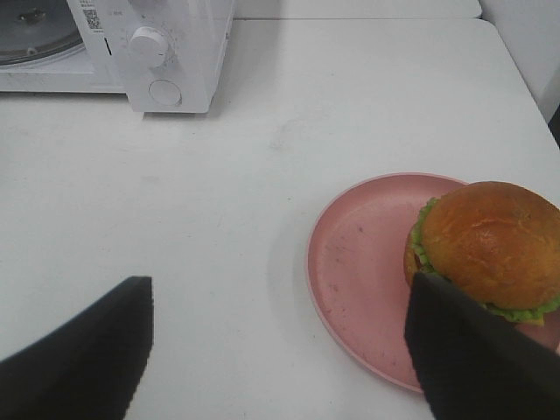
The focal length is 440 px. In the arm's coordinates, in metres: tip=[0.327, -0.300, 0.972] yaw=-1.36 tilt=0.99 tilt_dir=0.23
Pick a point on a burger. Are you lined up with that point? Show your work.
Burger: pixel (486, 246)
Spot straight below the gripper: below the picture
Gap right in the picture ≈ 0.140 m
Gap up in the picture ≈ 0.099 m
Picture right, in the arm's axes = (cos(yaw), sin(yaw)) = (cos(-1.36), sin(-1.36)) = (0.209, -0.978)
Picture up, in the arm's axes = (-sin(yaw), cos(yaw)) = (0.978, 0.209)
Move = gap right · picture right + gap up · picture up = 0.140 · (0.209, -0.978) + 0.099 · (0.978, 0.209) = (0.126, -0.116) m
Target = tip + move = (0.327, -0.300) + (0.126, -0.116) = (0.453, -0.416) m
Length of the move = √(0.126² + (-0.116)²) = 0.171 m
Lined up (within 0.02 m)? 0.171 ≥ 0.02, so no
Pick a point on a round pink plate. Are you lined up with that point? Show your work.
Round pink plate: pixel (359, 272)
Spot straight below the gripper: below the picture
Gap right in the picture ≈ 0.068 m
Gap up in the picture ≈ 0.123 m
Picture right, in the arm's axes = (cos(yaw), sin(yaw)) = (cos(-1.36), sin(-1.36)) = (0.209, -0.978)
Picture up, in the arm's axes = (-sin(yaw), cos(yaw)) = (0.978, 0.209)
Move = gap right · picture right + gap up · picture up = 0.068 · (0.209, -0.978) + 0.123 · (0.978, 0.209) = (0.135, -0.041) m
Target = tip + move = (0.327, -0.300) + (0.135, -0.041) = (0.462, -0.341) m
Length of the move = √(0.135² + (-0.041)²) = 0.141 m
Lined up (within 0.02 m)? 0.141 ≥ 0.02, so no
